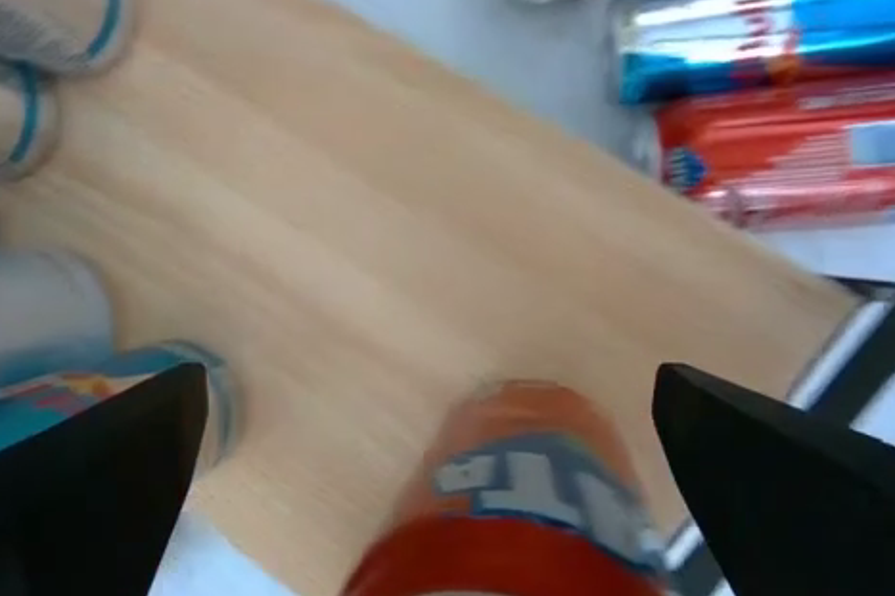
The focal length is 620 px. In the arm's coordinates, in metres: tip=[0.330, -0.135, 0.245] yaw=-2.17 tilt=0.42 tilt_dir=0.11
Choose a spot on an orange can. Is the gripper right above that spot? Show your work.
Orange can: pixel (533, 493)
Where the gripper would land: (485, 327)
Gap right in the image ≈ 0.019 m
Gap up in the image ≈ -0.021 m
Image right, in the arm's axes = (cos(yaw), sin(yaw)) = (cos(-2.17), sin(-2.17)) = (-0.564, -0.826)
Image up, in the arm's axes = (-sin(yaw), cos(yaw)) = (0.826, -0.564)
Move = gap right · image right + gap up · image up = 0.019 · (-0.564, -0.826) + (-0.021) · (0.826, -0.564) = (-0.028, -0.004) m
Target = tip + move = (0.330, -0.135) + (-0.028, -0.004) = (0.302, -0.139) m
Length of the move = √((-0.028)² + (-0.004)²) = 0.028 m
Lined up (within 0.02 m)? 0.028 ≥ 0.02, so no
